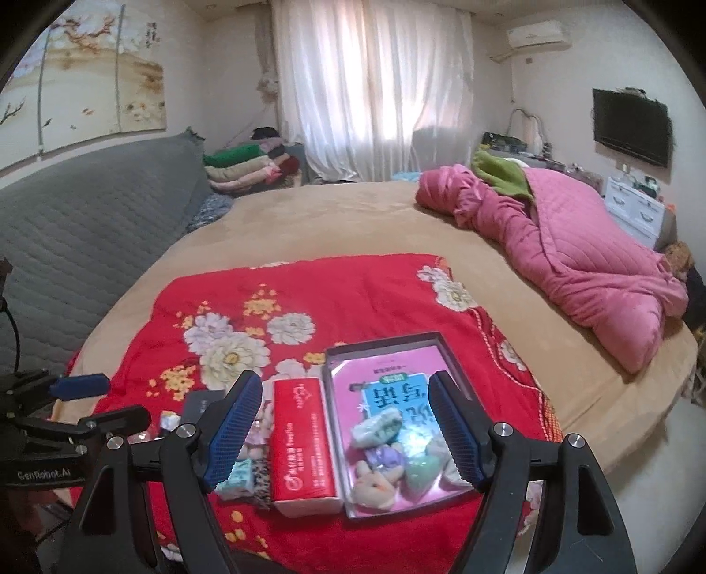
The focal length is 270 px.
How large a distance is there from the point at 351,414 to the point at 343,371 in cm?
8.8

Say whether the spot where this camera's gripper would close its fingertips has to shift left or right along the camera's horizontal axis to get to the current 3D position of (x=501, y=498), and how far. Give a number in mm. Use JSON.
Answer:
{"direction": "right", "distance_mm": 38}

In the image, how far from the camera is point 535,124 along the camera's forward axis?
2.015 m

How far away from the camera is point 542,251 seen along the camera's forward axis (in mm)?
656

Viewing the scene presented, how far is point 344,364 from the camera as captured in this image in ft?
1.596

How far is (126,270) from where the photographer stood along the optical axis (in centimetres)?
80.6

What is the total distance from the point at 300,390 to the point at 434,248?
0.698 m

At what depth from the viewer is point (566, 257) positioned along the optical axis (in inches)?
22.73

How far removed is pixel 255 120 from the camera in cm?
222.5

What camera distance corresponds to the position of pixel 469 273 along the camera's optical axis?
2.430 feet

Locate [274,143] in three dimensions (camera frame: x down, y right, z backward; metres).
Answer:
(-1.470, -0.683, -2.156)

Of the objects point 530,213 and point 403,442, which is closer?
point 403,442

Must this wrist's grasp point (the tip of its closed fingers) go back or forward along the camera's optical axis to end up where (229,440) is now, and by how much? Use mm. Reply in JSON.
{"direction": "back", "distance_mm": 49}

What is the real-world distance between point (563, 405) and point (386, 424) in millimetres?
339

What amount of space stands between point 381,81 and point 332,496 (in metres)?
3.083

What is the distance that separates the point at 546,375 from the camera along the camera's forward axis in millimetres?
416

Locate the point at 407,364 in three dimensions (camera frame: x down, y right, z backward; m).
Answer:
(0.113, 0.109, -0.480)

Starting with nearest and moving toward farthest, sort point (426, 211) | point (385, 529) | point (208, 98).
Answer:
point (385, 529), point (426, 211), point (208, 98)

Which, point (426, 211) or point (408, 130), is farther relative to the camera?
point (408, 130)

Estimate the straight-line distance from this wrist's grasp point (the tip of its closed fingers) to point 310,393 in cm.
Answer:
24.1

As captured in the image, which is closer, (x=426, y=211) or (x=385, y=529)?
(x=385, y=529)

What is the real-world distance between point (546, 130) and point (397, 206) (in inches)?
90.31

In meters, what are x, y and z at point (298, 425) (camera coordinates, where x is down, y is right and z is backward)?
(0.152, -0.060, -0.306)

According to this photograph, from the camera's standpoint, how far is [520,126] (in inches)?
94.27

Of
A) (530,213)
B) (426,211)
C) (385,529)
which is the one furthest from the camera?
(426,211)

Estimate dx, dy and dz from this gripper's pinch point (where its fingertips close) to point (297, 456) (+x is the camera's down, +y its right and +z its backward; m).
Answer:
(0.140, -0.058, -0.142)

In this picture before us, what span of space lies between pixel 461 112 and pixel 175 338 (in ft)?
11.008
